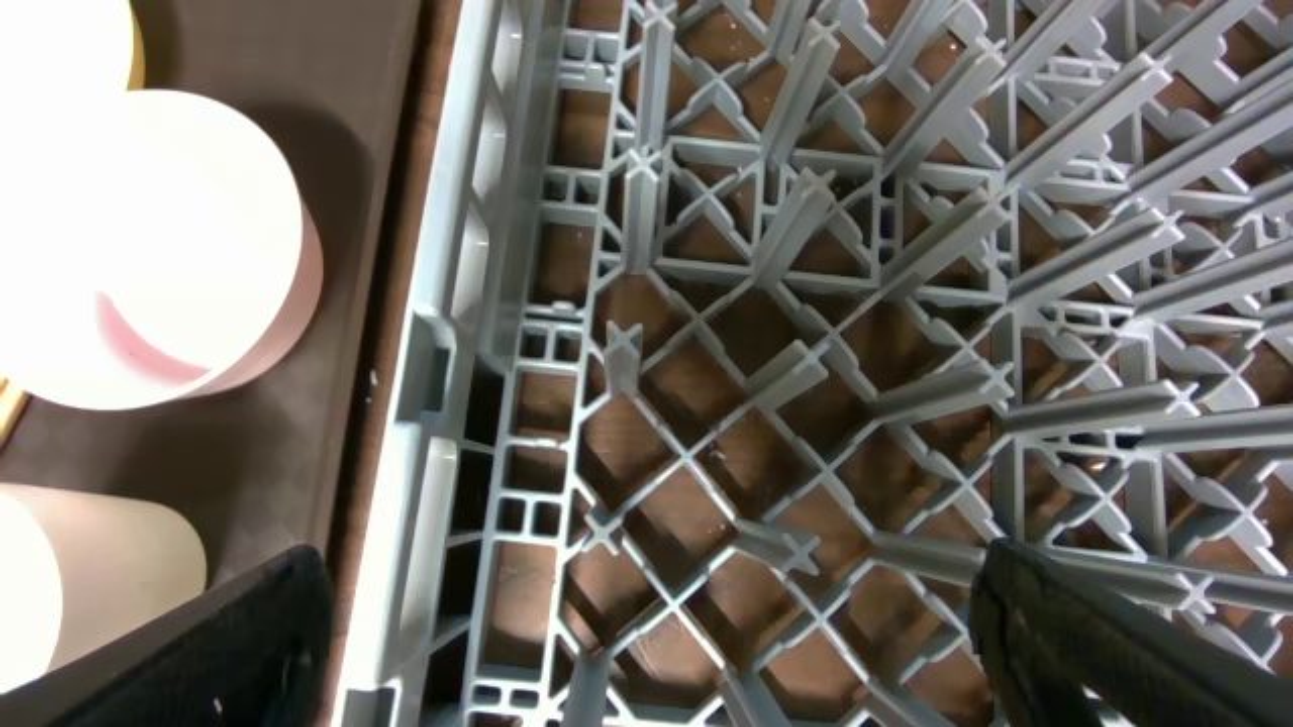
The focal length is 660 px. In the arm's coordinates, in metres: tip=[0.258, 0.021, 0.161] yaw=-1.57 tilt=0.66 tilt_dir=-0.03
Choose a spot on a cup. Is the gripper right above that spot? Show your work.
Cup: at (83, 586)
Spot straight below the gripper: (631, 549)
Gap right in the image ≈ -0.155 m
Gap up in the image ≈ -0.008 m
Image right, in the arm's axes = (cos(yaw), sin(yaw)) = (cos(-1.57), sin(-1.57)) = (0.001, -1.000)
Image up, in the arm's axes = (-sin(yaw), cos(yaw)) = (1.000, 0.001)
Move = gap right * image right + gap up * image up = -0.155 * (0.001, -1.000) + (-0.008) * (1.000, 0.001) = (-0.008, 0.155) m
Goal = tip + move = (0.258, 0.021) + (-0.008, 0.155) = (0.250, 0.176) m
Distance to move = sqrt((-0.008)^2 + 0.155^2) = 0.155 m
Lined up (within 0.02 m)? 0.155 >= 0.02, so no
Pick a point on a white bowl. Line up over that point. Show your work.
White bowl: at (164, 241)
Spot straight below the gripper: (631, 549)
Gap right in the image ≈ -0.195 m
Gap up in the image ≈ 0.123 m
Image right, in the arm's axes = (cos(yaw), sin(yaw)) = (cos(-1.57), sin(-1.57)) = (0.001, -1.000)
Image up, in the arm's axes = (-sin(yaw), cos(yaw)) = (1.000, 0.001)
Move = gap right * image right + gap up * image up = -0.195 * (0.001, -1.000) + 0.123 * (1.000, 0.001) = (0.123, 0.195) m
Goal = tip + move = (0.258, 0.021) + (0.123, 0.195) = (0.381, 0.216) m
Distance to move = sqrt(0.123^2 + 0.195^2) = 0.231 m
Lined up before moving (within 0.02 m)? 0.231 >= 0.02, so no
